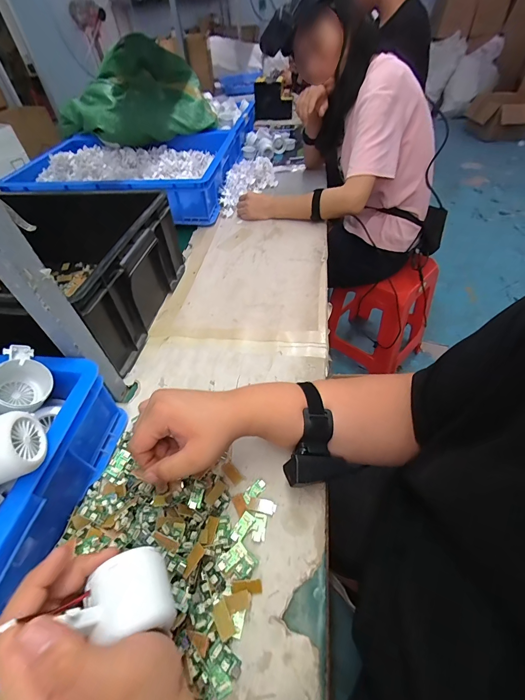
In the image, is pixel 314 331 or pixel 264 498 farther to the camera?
pixel 314 331

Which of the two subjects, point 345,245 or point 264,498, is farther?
point 345,245

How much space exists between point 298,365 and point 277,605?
1.003ft

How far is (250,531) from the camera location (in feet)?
1.177

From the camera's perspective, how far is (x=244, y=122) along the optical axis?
1.226 metres

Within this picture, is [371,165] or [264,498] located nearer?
[264,498]

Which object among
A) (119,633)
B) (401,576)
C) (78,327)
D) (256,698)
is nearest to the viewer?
(119,633)

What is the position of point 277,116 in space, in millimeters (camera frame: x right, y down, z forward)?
(76, -1174, 1592)

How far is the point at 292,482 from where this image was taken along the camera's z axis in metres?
0.356

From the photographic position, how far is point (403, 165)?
0.831 m

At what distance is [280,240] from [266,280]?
0.571 feet

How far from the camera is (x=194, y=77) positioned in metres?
1.076

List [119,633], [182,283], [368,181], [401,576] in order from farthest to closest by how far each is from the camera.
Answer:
[368,181], [182,283], [401,576], [119,633]

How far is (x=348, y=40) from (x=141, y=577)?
3.784 ft

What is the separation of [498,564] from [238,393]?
0.268 metres

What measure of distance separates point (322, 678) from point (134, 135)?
50.97 inches

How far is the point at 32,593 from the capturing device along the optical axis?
0.197 m

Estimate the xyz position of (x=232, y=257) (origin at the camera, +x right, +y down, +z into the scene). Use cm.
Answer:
(-7.1, -22.0, 75.4)

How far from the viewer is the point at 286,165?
3.928 ft

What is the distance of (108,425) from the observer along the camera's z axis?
44.2cm

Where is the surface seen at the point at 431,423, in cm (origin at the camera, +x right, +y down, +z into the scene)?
(19.3, 8.4, 36.4)

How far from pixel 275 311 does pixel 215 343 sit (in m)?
0.132

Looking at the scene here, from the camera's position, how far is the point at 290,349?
1.763ft
